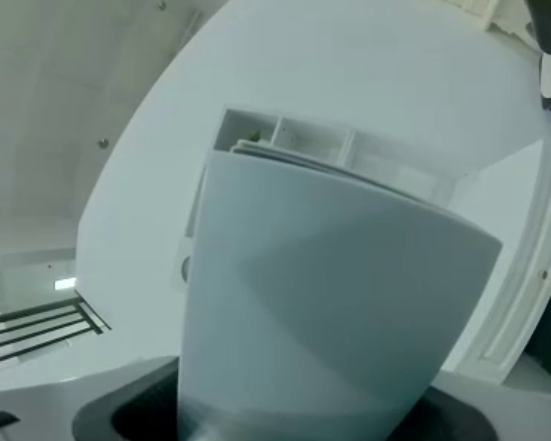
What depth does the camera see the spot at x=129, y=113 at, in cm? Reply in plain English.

The distance between the lens and the spot at x=129, y=113 is 328.4 centimeters.

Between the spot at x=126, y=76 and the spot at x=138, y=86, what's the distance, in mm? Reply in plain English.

As the crow flies, the spot at x=126, y=76 to the spot at x=138, y=86 is 270 millimeters.

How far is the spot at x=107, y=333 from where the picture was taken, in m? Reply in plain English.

The spot at x=107, y=333 lies at roughly 1.595 meters from the camera.

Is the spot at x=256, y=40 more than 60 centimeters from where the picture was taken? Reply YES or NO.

YES

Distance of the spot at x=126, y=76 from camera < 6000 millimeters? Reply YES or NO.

YES

